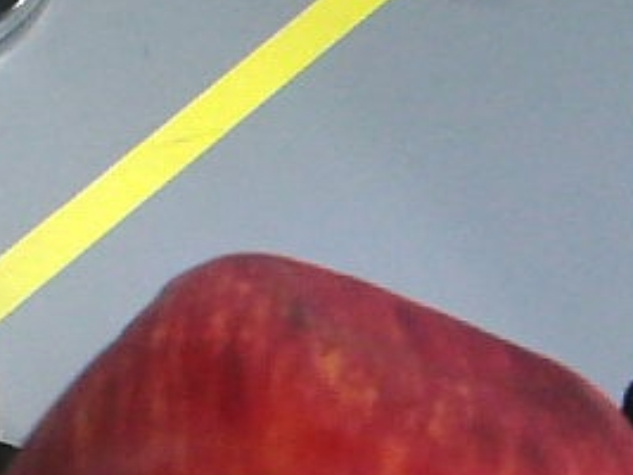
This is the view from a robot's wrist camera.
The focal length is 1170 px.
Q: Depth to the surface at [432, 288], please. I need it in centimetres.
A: I'd estimate 115.2cm.
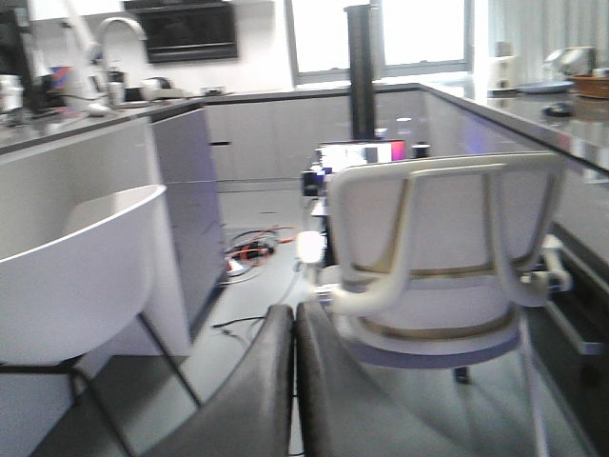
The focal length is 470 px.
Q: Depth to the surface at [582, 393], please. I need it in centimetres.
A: I'd estimate 120.8cm.
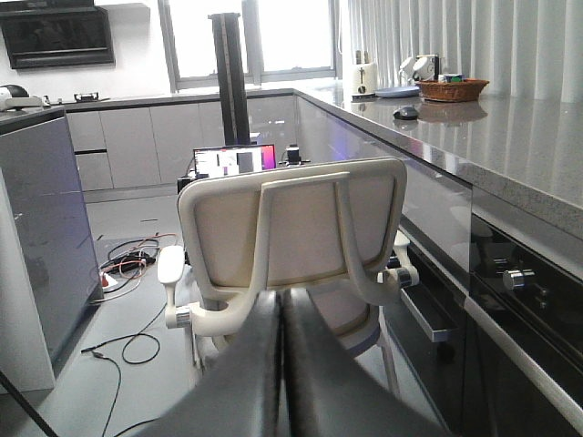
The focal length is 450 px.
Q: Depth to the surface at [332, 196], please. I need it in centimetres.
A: I'd estimate 82.5cm.
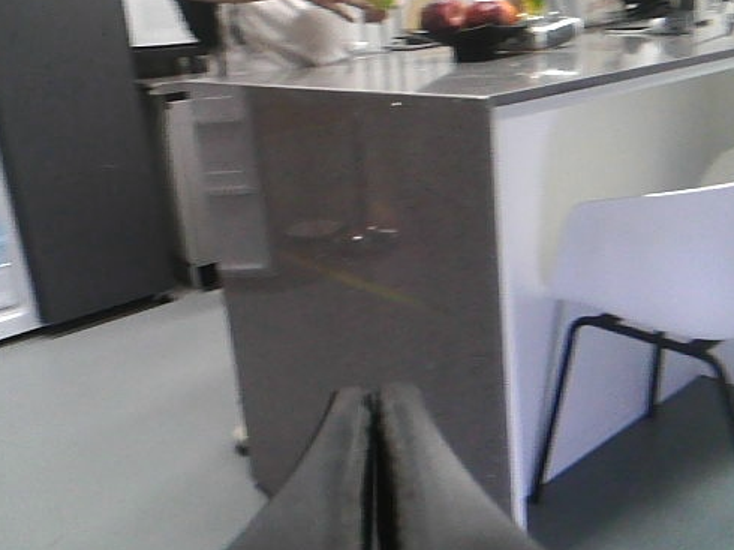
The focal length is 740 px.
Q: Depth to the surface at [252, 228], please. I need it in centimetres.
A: I'd estimate 138.5cm.
